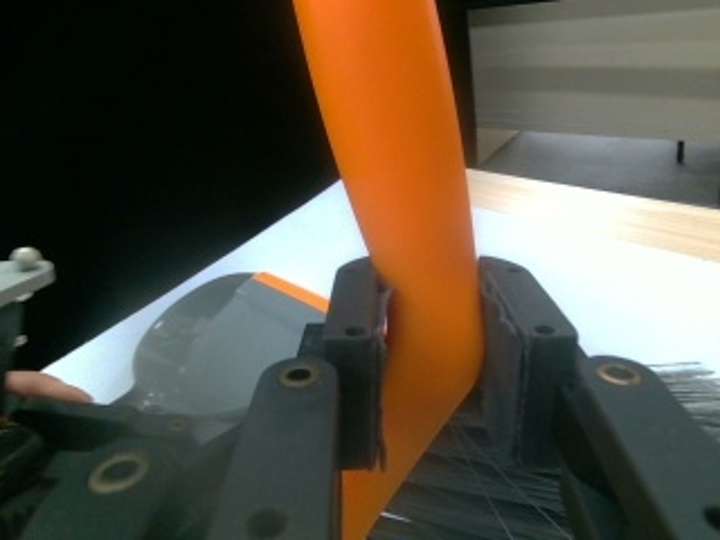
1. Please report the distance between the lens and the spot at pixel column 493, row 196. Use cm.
around 50.8 centimetres
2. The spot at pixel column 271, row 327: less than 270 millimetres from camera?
no
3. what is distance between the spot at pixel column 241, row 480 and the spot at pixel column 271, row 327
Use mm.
around 351 millimetres
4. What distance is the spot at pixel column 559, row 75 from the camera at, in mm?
around 1347 millimetres
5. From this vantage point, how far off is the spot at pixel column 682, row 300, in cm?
around 30.8 centimetres
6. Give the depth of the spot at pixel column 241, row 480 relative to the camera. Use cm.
around 5.1 centimetres
